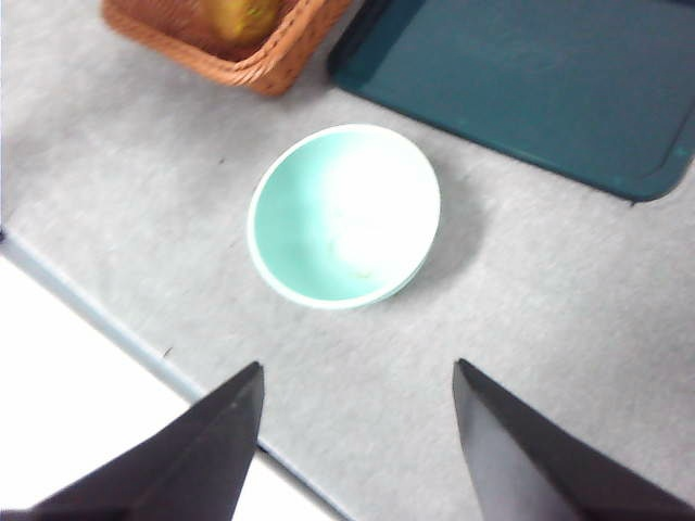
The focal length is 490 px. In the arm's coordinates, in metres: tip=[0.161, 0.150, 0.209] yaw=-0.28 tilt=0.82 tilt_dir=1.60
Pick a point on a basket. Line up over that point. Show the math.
Basket: pixel (169, 26)
Spot straight below the gripper: (453, 430)
Offset right in the picture ≈ -0.227 m
Offset up in the picture ≈ 0.349 m
Picture right, in the arm's axes = (cos(yaw), sin(yaw)) = (cos(-0.28), sin(-0.28)) = (0.961, -0.276)
Picture up, in the arm's axes = (-sin(yaw), cos(yaw)) = (0.276, 0.961)
Move = offset right * picture right + offset up * picture up = -0.227 * (0.961, -0.276) + 0.349 * (0.276, 0.961) = (-0.122, 0.398) m
Goal = tip + move = (0.161, 0.150) + (-0.122, 0.398) = (0.039, 0.548) m
Length of the move = sqrt((-0.122)^2 + 0.398^2) = 0.416 m
Lined up before moving (within 0.02 m)? 0.416 >= 0.02, so no
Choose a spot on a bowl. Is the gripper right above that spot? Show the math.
Bowl: pixel (343, 214)
Spot straight below the gripper: (453, 430)
Offset right in the picture ≈ -0.069 m
Offset up in the picture ≈ 0.150 m
Picture right, in the arm's axes = (cos(yaw), sin(yaw)) = (cos(-0.28), sin(-0.28)) = (0.961, -0.276)
Picture up, in the arm's axes = (-sin(yaw), cos(yaw)) = (0.276, 0.961)
Move = offset right * picture right + offset up * picture up = -0.069 * (0.961, -0.276) + 0.150 * (0.276, 0.961) = (-0.025, 0.163) m
Goal = tip + move = (0.161, 0.150) + (-0.025, 0.163) = (0.136, 0.313) m
Length of the move = sqrt((-0.025)^2 + 0.163^2) = 0.165 m
Lined up (within 0.02 m)? 0.165 >= 0.02, so no
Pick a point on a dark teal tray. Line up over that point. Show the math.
Dark teal tray: pixel (578, 87)
Spot straight below the gripper: (453, 430)
Offset right in the picture ≈ 0.100 m
Offset up in the picture ≈ 0.222 m
Picture right, in the arm's axes = (cos(yaw), sin(yaw)) = (cos(-0.28), sin(-0.28)) = (0.961, -0.276)
Picture up, in the arm's axes = (-sin(yaw), cos(yaw)) = (0.276, 0.961)
Move = offset right * picture right + offset up * picture up = 0.100 * (0.961, -0.276) + 0.222 * (0.276, 0.961) = (0.157, 0.186) m
Goal = tip + move = (0.161, 0.150) + (0.157, 0.186) = (0.318, 0.336) m
Length of the move = sqrt(0.157^2 + 0.186^2) = 0.243 m
Lined up before moving (within 0.02 m)? 0.243 >= 0.02, so no
